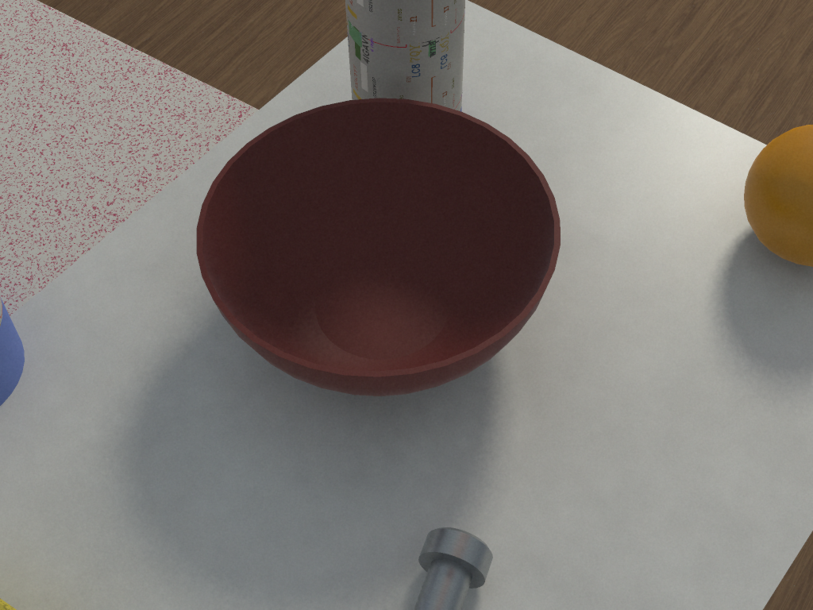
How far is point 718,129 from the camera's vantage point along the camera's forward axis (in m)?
0.705

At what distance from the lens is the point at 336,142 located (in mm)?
636

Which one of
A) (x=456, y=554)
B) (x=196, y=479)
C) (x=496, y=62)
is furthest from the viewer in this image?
(x=496, y=62)

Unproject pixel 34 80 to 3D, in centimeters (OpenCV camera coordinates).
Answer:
(-23.3, -14.0, 73.9)

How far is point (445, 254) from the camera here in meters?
0.641

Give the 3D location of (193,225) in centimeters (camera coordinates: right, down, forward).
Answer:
(-12.0, -4.5, 66.5)

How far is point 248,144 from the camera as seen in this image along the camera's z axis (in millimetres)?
608

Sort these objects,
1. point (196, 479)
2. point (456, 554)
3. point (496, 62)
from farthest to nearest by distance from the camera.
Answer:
point (496, 62)
point (196, 479)
point (456, 554)

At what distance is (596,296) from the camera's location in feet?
2.072

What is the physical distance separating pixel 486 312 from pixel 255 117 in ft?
0.679

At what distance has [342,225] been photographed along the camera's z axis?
0.649m

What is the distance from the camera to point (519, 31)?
2.494ft

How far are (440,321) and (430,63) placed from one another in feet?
0.462

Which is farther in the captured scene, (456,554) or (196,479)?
(196,479)

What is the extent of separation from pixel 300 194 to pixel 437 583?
0.763 ft

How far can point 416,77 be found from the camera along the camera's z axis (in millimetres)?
644

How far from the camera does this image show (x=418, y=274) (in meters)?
0.637

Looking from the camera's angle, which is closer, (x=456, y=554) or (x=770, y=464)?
(x=456, y=554)

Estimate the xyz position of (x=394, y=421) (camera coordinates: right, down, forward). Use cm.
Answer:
(-0.6, 5.8, 58.7)

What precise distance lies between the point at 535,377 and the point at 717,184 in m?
0.173

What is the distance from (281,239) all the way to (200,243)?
0.072 metres

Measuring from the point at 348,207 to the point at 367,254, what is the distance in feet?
0.093

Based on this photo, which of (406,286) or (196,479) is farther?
(406,286)
